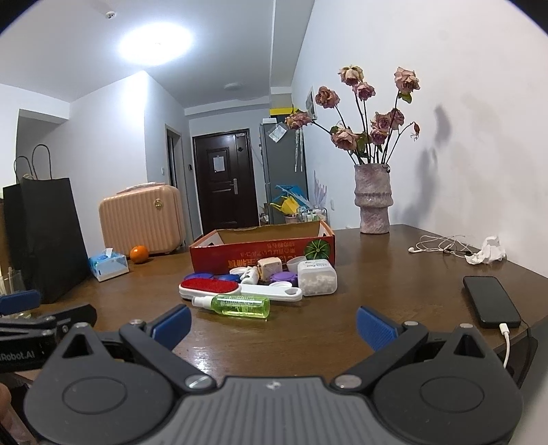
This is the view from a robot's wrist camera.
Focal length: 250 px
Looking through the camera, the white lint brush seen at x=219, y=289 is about 0.418 m away.
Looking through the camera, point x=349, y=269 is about 0.527 m away.
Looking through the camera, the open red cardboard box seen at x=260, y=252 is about 0.551 m away.
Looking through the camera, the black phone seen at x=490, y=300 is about 0.272 m away.
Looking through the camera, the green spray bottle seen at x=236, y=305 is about 0.373 m away.
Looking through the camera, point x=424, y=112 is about 0.673 m away.
